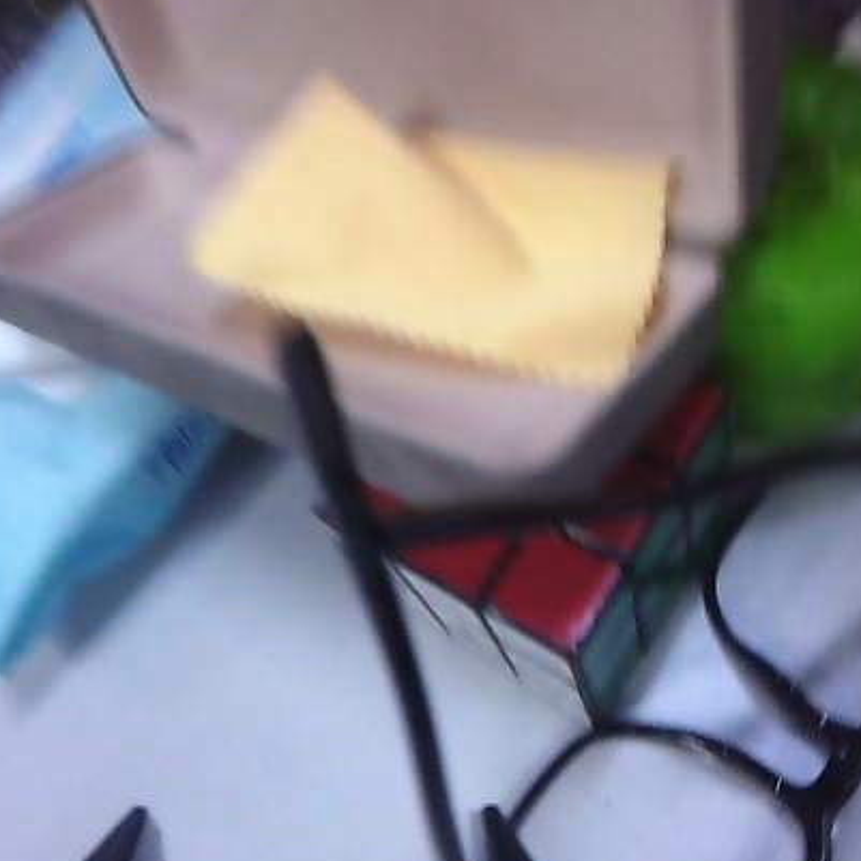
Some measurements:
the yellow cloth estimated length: 8 centimeters
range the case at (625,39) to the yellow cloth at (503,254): 4 centimeters
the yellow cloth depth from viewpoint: 17 centimeters
